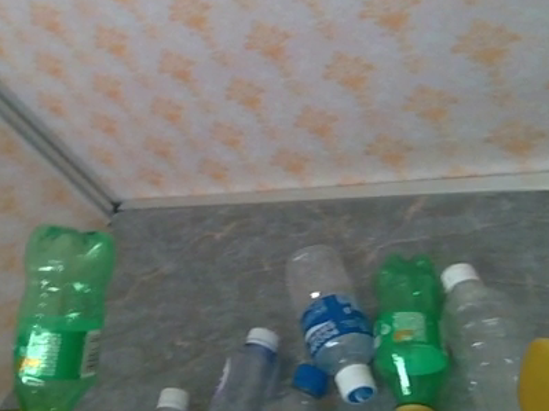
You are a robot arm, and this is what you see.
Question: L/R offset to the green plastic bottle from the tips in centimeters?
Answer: Close to 12.8cm left.

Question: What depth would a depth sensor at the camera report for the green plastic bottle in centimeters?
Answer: Close to 35.9cm.

